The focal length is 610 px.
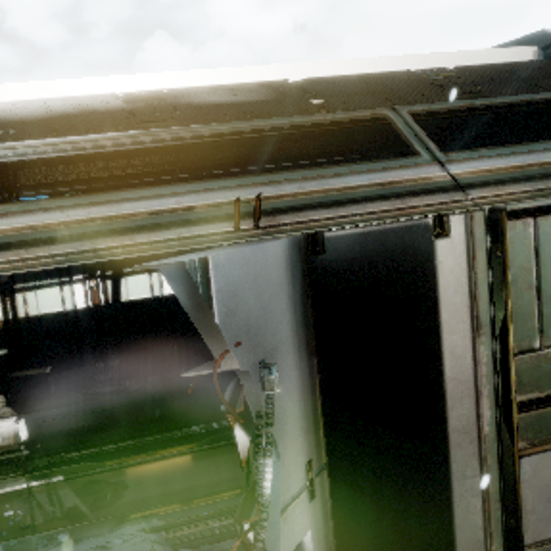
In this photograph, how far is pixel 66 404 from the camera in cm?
998

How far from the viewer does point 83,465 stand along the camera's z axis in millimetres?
8301

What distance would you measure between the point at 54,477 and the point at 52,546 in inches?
79.9

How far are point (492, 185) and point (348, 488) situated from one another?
8.48 feet

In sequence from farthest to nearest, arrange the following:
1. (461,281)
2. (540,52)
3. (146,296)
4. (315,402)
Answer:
(146,296), (540,52), (461,281), (315,402)

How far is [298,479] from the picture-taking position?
392 centimetres

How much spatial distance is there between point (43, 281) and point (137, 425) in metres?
3.50

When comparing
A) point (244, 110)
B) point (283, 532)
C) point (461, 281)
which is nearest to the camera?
point (283, 532)

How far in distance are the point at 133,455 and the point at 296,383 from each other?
215 inches

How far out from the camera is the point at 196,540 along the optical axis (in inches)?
246

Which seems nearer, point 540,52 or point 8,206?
point 8,206

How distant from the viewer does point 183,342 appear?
1254 centimetres

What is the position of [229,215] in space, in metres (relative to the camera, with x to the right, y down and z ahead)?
(-0.36, -0.41, 4.35)

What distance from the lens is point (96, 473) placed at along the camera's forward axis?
812cm

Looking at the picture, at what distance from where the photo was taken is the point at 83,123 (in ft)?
18.9

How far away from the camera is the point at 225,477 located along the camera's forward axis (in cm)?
785

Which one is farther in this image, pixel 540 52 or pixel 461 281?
pixel 540 52

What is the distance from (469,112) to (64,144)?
4342mm

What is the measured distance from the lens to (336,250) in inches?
173

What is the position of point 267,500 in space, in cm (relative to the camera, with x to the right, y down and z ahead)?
(-7, 126, 345)

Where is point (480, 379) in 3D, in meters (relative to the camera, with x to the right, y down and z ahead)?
(1.46, 0.79, 4.99)

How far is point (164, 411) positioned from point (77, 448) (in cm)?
172
